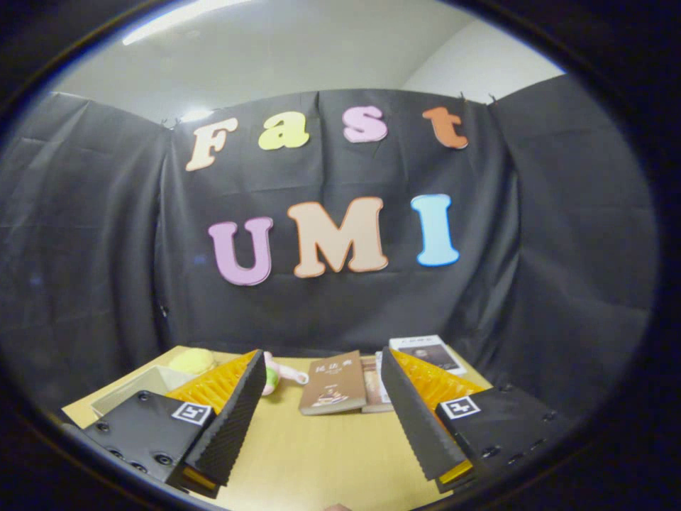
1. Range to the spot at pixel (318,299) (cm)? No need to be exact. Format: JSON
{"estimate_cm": 89}
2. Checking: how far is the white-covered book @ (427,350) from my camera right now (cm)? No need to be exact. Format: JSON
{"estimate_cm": 55}
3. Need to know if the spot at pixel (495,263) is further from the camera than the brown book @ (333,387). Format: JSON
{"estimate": true}
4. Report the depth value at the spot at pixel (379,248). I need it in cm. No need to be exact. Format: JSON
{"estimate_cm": 87}
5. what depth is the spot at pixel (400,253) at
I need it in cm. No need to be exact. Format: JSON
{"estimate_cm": 87}
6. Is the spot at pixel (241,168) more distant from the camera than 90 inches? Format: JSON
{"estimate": false}
